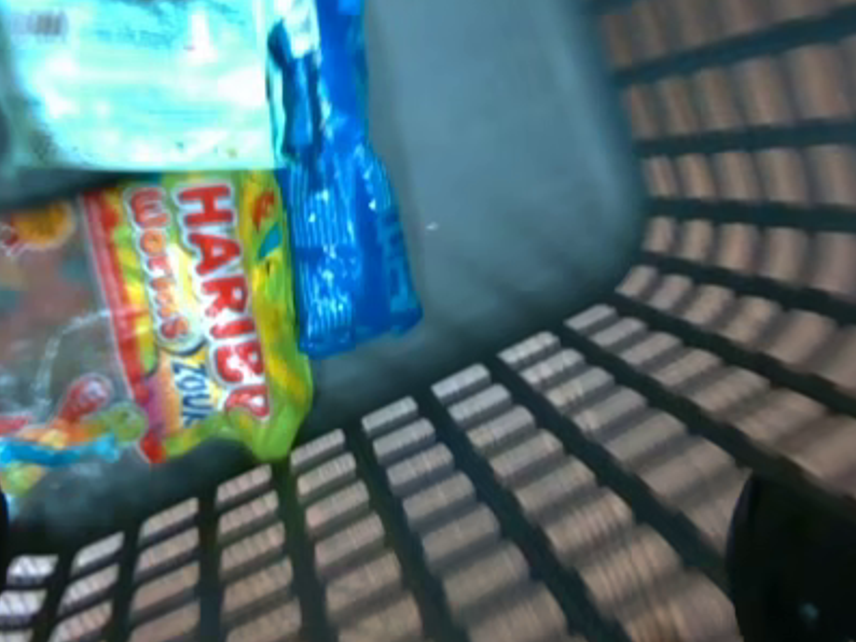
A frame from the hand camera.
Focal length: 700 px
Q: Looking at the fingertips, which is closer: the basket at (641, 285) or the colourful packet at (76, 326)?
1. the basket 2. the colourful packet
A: 2.
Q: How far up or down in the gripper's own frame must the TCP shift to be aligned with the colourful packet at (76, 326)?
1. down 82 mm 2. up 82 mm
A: 1.
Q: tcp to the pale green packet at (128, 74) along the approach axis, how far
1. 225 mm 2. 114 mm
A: 1.
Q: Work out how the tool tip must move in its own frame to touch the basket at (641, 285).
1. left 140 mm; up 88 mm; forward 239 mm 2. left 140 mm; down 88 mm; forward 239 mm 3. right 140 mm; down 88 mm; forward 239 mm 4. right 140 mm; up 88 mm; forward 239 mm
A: 3.
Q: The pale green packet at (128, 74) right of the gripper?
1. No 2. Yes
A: 1.
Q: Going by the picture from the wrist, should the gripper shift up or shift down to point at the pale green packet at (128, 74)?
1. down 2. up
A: 2.
